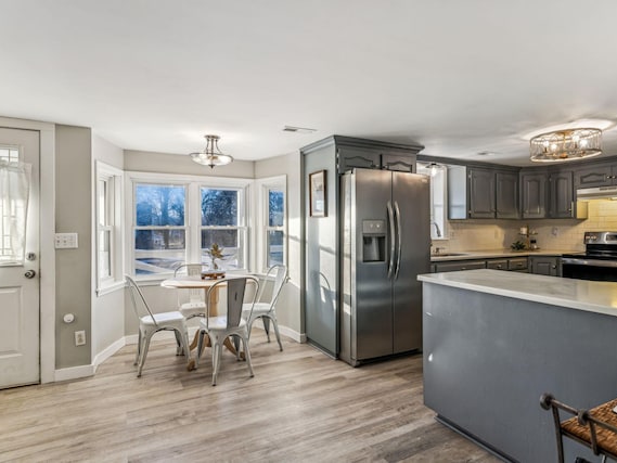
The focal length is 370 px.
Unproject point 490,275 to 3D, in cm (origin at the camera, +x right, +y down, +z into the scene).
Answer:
(124, 30, 254)

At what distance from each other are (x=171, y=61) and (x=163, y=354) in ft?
10.0

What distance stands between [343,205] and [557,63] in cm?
205

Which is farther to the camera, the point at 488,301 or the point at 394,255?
the point at 394,255

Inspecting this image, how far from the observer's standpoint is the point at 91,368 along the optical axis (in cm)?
333

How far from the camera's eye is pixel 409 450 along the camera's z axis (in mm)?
2241

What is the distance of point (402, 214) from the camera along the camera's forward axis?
3800mm

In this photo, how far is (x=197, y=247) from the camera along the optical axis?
465cm

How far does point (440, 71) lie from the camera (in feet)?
7.03

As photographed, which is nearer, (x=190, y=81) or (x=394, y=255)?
(x=190, y=81)

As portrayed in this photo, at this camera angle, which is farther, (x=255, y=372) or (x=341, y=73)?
(x=255, y=372)

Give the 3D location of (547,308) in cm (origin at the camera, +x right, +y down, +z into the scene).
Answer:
(120, 39, 189)

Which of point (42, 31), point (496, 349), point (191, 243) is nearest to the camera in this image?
point (42, 31)

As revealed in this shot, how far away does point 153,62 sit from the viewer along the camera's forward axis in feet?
6.52

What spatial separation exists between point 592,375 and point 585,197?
13.4ft

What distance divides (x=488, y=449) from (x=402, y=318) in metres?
1.67

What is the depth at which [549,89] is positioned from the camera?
95.5 inches

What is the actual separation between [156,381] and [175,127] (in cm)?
224

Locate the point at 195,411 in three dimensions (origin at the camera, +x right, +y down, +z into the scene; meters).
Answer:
(-0.82, 1.31, 2.70)

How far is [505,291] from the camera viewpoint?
6.65ft

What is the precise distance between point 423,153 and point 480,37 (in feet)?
9.60

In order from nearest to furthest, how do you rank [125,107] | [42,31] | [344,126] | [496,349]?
[42,31], [496,349], [125,107], [344,126]

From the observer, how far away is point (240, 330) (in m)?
3.34
